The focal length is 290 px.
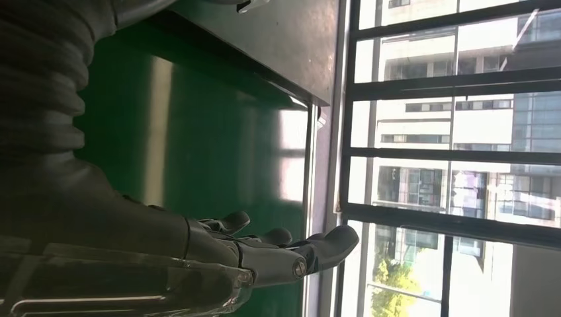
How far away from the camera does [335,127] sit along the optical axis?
8.214 feet

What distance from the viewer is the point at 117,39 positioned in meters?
0.283

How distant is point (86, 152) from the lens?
265mm
